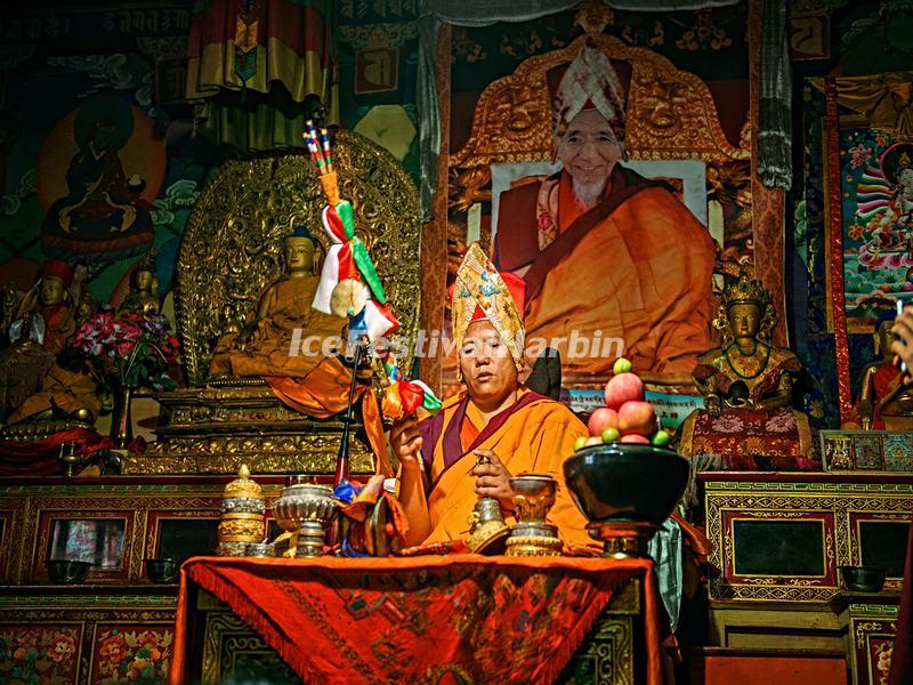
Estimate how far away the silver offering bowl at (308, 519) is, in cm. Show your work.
Opposite edges: (304, 483), (304, 557)
Physical span ≈ 20.9 cm
Span in pixels = 557 - 483 = 74 px
Focal length ≈ 1190 px
Distance = focal length × physical span / span in pixels = 1190 × 20.9 / 74 = 336.1 cm
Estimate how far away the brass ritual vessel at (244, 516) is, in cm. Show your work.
Opposite edges: (245, 464), (240, 555)
Physical span ≈ 27.1 cm
Span in pixels = √((245 - 240)² + (555 - 464)²) = 91 px
Distance = focal length × physical span / span in pixels = 1190 × 27.1 / 91 = 354.4 cm
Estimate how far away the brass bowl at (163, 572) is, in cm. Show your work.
Opposite edges: (145, 570), (178, 570)
Physical span ≈ 13.0 cm
Span in pixels = 178 - 145 = 33 px
Distance = focal length × physical span / span in pixels = 1190 × 13.0 / 33 = 468.8 cm
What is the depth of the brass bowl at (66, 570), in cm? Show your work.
Opposite edges: (45, 566), (91, 566)
Physical span ≈ 18.4 cm
Span in pixels = 91 - 45 = 46 px
Distance = focal length × physical span / span in pixels = 1190 × 18.4 / 46 = 476.0 cm
